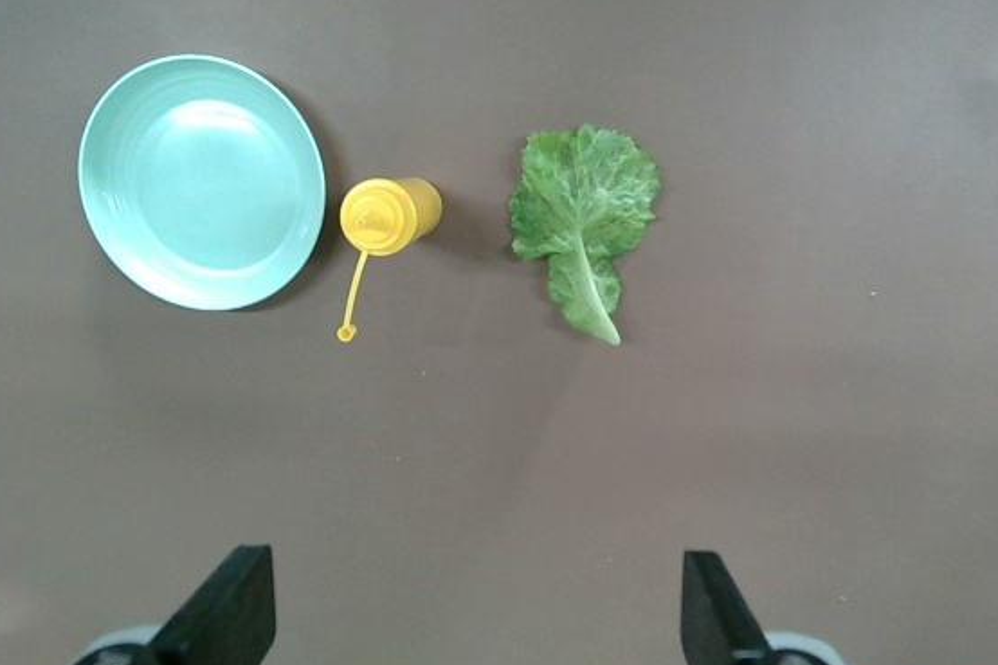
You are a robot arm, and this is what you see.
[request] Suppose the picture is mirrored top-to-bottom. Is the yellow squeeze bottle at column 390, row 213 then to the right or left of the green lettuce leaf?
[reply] left
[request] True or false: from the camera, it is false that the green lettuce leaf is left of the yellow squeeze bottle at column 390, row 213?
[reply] true
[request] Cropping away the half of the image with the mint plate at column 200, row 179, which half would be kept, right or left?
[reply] right
